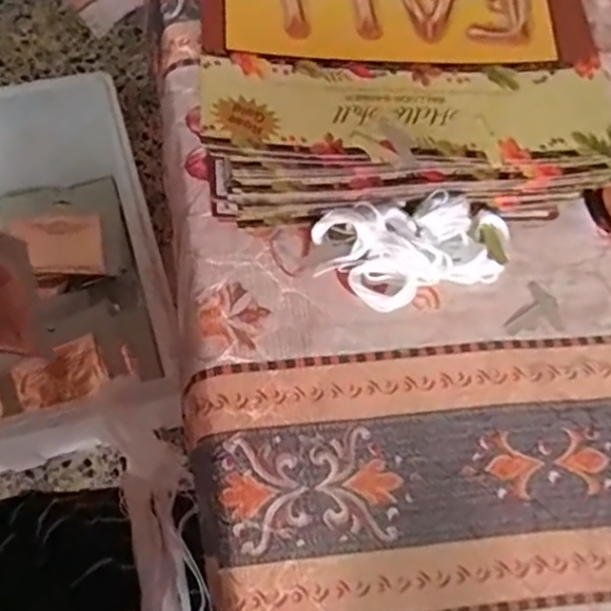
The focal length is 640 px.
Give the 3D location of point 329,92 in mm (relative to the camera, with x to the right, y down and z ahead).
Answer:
(11, -105, 321)

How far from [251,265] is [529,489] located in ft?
0.590

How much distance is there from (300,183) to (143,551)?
0.974 feet

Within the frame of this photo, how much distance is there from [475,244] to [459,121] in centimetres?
6.6

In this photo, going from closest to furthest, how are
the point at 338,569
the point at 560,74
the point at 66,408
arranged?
the point at 338,569 → the point at 560,74 → the point at 66,408

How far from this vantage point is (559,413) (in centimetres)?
34.4

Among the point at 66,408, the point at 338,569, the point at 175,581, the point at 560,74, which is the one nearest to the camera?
the point at 338,569

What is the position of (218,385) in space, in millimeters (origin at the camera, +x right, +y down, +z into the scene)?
(-45, 41, 323)

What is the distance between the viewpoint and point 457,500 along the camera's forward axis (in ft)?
1.057

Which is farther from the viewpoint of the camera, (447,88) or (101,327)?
(101,327)

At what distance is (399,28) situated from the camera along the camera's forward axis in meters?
0.340

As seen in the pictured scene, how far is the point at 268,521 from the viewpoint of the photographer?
303mm

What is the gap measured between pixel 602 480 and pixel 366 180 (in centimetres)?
19.1

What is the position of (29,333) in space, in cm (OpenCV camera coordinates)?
(-40.8, 4.2, 91.0)

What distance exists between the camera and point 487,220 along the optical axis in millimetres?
365

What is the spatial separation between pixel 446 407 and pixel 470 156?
12.6cm

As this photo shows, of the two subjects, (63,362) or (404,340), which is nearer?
(404,340)

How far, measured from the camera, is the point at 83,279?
980 mm

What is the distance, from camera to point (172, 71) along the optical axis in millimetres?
377

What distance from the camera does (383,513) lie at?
1.030ft

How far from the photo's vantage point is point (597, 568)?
0.322m

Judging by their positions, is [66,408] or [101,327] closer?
[66,408]

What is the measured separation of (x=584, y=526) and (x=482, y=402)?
0.074m
